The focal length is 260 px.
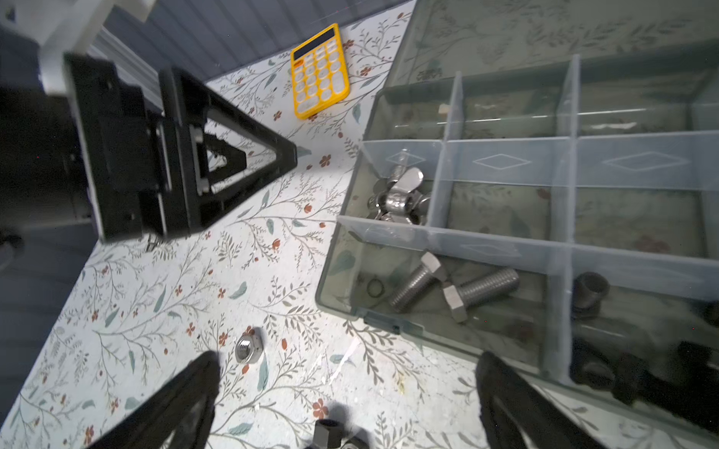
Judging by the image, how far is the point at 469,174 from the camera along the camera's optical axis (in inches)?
8.49

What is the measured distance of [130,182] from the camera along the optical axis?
0.328ft

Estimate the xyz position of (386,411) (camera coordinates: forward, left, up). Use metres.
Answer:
(0.194, -0.019, -0.128)

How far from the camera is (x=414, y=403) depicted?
189mm

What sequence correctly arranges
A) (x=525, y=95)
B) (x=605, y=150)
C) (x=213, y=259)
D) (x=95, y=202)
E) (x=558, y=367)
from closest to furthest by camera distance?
(x=95, y=202), (x=558, y=367), (x=605, y=150), (x=525, y=95), (x=213, y=259)

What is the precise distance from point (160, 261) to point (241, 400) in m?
0.251

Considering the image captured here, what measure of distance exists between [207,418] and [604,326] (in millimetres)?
212

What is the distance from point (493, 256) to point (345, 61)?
309 millimetres

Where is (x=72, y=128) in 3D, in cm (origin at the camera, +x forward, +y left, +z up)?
(10.1, 12.0, 3.8)

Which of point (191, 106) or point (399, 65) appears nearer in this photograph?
point (191, 106)

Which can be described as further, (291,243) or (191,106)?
(291,243)

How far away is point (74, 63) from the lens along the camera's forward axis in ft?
0.277

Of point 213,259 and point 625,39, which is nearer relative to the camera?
point 625,39

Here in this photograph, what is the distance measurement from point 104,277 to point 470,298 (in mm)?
567

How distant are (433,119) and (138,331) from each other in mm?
447

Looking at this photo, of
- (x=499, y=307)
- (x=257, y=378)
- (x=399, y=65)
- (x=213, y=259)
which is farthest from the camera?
(x=213, y=259)

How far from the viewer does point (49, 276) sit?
1.572 feet

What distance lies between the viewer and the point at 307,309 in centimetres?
25.0

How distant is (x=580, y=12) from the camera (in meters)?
0.246

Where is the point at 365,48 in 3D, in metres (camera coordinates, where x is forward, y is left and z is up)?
(0.361, -0.008, 0.234)

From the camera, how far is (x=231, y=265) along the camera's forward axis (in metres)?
0.313

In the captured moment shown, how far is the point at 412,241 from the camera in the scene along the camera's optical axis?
0.206 meters

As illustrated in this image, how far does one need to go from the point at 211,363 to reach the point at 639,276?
208 millimetres
